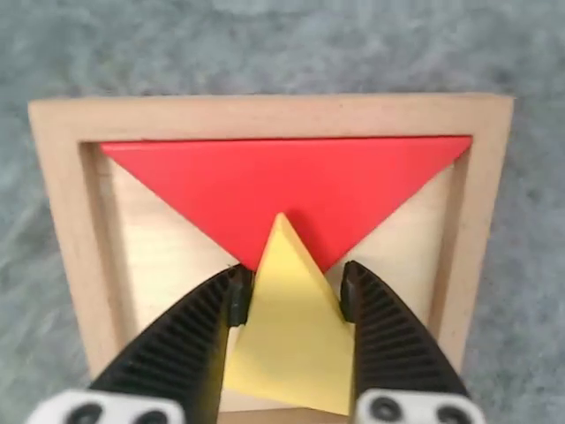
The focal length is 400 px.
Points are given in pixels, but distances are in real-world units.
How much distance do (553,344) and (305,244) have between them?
0.108 m

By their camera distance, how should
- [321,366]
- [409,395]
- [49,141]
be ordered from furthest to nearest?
[321,366]
[49,141]
[409,395]

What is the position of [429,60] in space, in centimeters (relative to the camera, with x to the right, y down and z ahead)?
(3.7, -4.0, 10.7)

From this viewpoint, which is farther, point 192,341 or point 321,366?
point 321,366

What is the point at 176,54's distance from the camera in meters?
0.100

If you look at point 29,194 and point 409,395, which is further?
point 29,194

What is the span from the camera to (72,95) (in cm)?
10.1

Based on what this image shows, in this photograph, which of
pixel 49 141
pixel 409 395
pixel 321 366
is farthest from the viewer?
pixel 321 366

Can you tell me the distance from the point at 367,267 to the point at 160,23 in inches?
3.55

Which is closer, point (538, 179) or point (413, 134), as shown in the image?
point (413, 134)

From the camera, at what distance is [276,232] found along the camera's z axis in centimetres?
10.3

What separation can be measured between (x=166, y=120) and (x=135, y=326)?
6.8cm

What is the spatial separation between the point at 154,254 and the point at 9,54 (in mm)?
62

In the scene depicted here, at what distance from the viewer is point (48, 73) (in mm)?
99

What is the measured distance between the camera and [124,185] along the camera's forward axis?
10.9 cm

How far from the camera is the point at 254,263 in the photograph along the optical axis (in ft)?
0.379

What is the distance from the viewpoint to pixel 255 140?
101 millimetres

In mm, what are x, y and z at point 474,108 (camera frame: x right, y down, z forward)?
(46, -26, 101)

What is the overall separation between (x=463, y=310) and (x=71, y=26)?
135 millimetres

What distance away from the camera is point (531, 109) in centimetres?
11.4

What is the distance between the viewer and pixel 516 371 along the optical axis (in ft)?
0.501

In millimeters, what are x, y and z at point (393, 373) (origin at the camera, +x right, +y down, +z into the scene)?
(21, 33, 83)

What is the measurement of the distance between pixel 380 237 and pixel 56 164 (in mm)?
91
